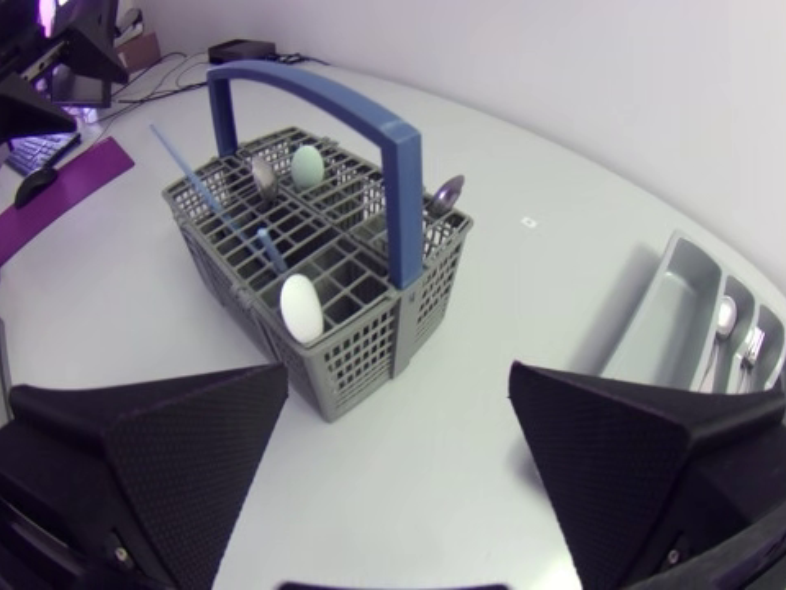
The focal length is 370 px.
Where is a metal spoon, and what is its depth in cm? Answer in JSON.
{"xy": [447, 194], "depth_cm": 24.0}
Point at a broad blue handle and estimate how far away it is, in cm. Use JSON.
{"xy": [361, 113], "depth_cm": 15.5}
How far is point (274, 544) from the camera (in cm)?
20.0
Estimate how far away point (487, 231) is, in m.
0.43
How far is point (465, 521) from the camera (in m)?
0.22
